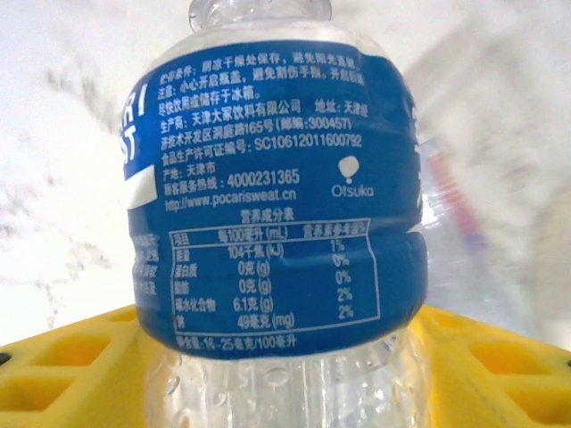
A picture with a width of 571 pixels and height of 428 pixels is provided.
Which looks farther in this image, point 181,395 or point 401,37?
point 401,37

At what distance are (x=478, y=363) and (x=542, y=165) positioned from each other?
27.6cm

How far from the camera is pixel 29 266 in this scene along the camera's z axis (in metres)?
0.191

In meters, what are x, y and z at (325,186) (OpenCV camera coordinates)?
(0.007, -0.005, 0.062)

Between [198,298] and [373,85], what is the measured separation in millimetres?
52

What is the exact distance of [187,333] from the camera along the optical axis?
6.3 cm

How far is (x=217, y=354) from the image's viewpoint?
0.061 metres

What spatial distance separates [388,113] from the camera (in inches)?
2.73

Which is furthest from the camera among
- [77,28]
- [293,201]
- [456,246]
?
[456,246]

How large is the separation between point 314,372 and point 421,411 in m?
0.031

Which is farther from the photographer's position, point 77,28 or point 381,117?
point 77,28

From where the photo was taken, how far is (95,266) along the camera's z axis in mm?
198

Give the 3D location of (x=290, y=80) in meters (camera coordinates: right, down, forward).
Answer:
(0.001, -0.023, 0.062)

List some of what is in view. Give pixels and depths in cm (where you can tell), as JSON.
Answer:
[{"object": "slick printed blue label", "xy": [267, 160], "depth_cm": 6.0}, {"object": "clear bottle", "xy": [273, 222]}]

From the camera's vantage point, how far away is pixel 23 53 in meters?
0.203

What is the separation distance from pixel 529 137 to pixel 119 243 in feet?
1.010

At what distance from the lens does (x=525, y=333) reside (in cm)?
25.2

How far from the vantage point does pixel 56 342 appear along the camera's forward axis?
7.0cm
